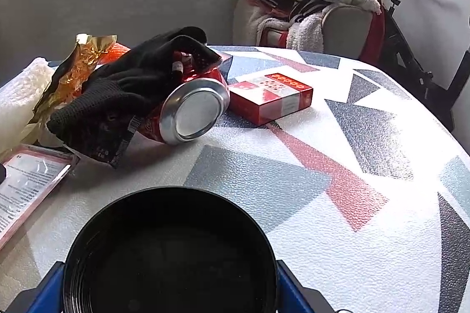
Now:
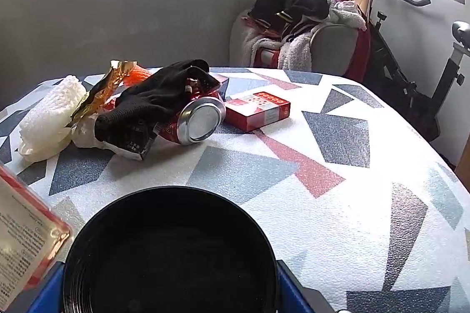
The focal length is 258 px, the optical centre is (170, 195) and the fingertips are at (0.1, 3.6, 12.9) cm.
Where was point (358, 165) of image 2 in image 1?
[400, 176]
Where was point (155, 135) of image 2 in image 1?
[131, 134]
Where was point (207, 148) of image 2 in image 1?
[205, 148]
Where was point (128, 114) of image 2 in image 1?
[92, 108]
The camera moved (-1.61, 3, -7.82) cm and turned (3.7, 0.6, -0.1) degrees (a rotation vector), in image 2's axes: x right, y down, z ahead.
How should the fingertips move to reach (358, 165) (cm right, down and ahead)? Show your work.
In image 1: (400, 176)
Lens distortion: too large to triangulate
Estimated depth ≈ 24.0 cm
Right of the camera ≈ 22.0 cm
Down from the camera ≈ -3.6 cm
From the fingertips = (right, down, depth) - fingertips = (22.0, -3.6, 24.0) - (0.1, 3.6, 12.9) = (21.9, -7.2, 11.1) cm
Is that point where the fingertips would close? no
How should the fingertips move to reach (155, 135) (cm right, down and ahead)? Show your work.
In image 1: (131, 134)
Lens distortion: small
Without the rotation = (131, 134) rotated by (-3.7, -0.6, 0.1) degrees = (129, 151)
Shift in x = 129 - 155 = -26 px
Pixels from centre = 129 - 170 = -41 px
Depth = (focal length · move right - pixels from centre · move ahead) / shift = (258 · (-1.61) - (-41) · (-7.82)) / (-26) = (-415.38 - 320.62) / (-26) = -736 / (-26) = 28.3 cm
Right of the camera ≈ -1.6 cm
Down from the camera ≈ -6.8 cm
From the fingertips = (right, down, depth) - fingertips = (-1.6, -6.8, 28.3) - (0.1, 3.6, 12.9) = (-1.7, -10.4, 15.4) cm
Is that point where the fingertips would close? no
